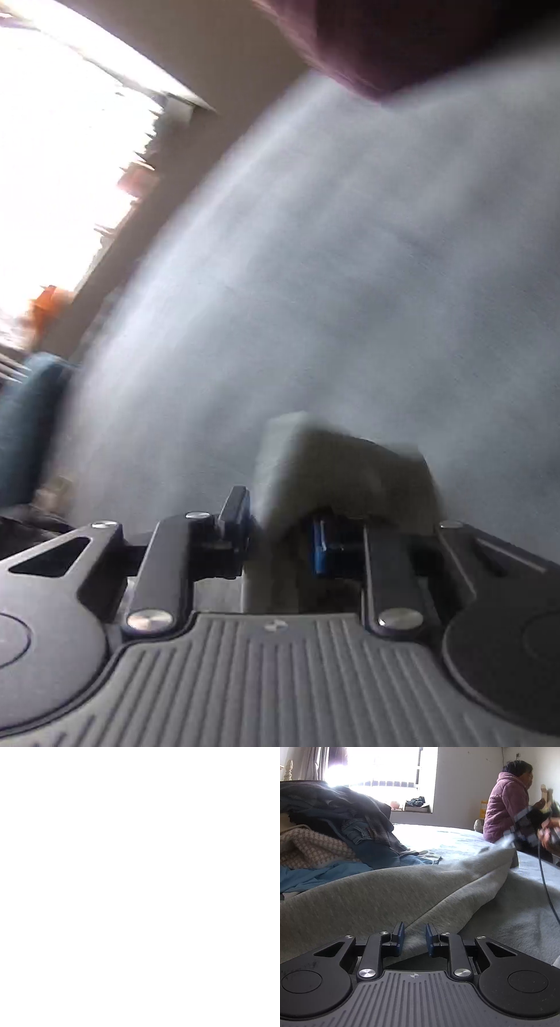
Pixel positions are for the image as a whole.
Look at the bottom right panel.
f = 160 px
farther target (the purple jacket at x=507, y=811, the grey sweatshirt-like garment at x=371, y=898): The purple jacket
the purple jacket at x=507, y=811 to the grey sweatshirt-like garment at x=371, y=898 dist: 110.1 centimeters
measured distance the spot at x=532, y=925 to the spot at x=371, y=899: 23.2 centimeters
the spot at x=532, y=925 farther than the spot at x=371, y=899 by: 3.3 centimeters
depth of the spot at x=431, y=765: 189.8 centimeters
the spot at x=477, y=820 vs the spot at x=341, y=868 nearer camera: The spot at x=341, y=868
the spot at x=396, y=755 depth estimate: 206.6 centimeters
